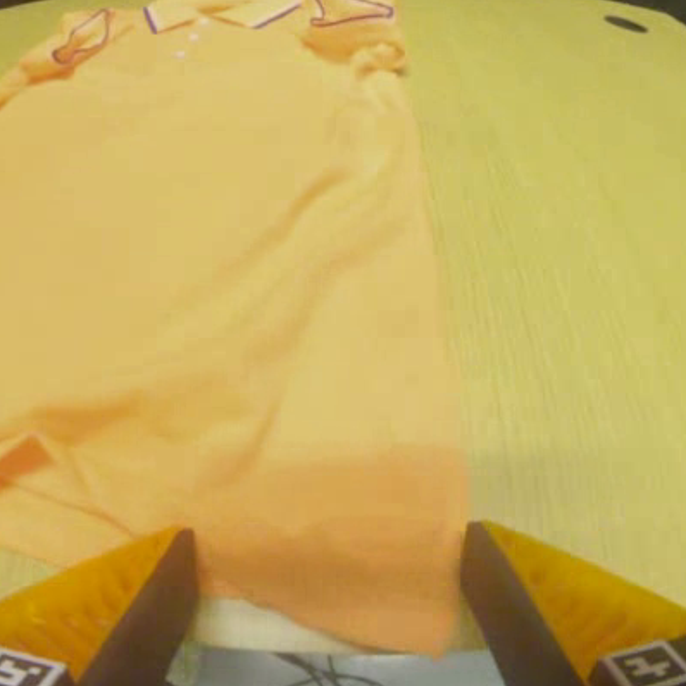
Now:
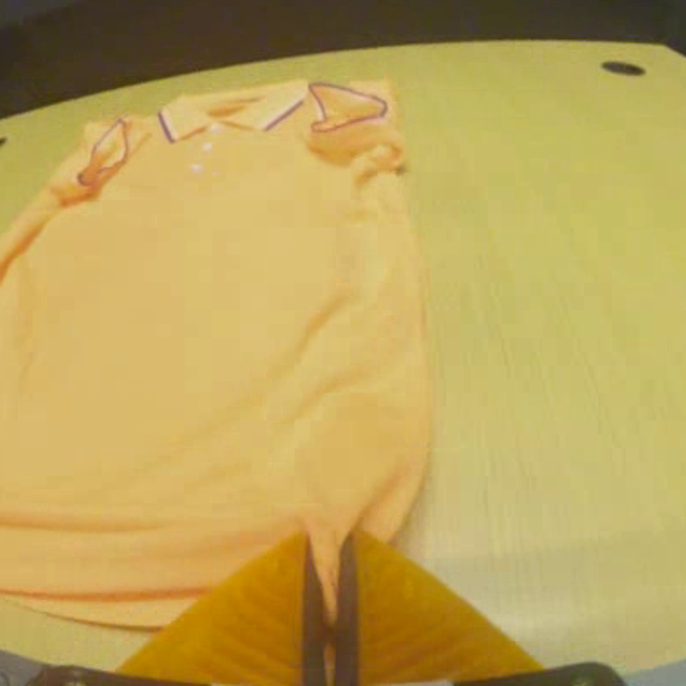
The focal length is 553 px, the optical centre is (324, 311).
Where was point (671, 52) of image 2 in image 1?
[674, 20]
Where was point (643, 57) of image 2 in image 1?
[647, 18]
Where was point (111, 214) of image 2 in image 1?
[82, 92]
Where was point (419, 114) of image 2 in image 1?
[419, 32]
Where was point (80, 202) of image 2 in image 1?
[50, 80]
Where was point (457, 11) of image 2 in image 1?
out of view
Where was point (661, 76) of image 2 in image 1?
[663, 36]
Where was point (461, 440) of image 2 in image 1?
[465, 331]
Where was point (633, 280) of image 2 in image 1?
[640, 201]
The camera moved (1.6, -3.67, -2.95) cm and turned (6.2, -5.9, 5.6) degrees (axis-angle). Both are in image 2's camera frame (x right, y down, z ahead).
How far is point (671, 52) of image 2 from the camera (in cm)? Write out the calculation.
Same point in image 1: (674, 20)
Lens distortion: too large to triangulate
Estimated depth ≈ 58.5 cm
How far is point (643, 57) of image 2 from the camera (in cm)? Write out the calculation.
Same point in image 1: (647, 18)
Lens distortion: too large to triangulate
Estimated depth ≈ 57.0 cm
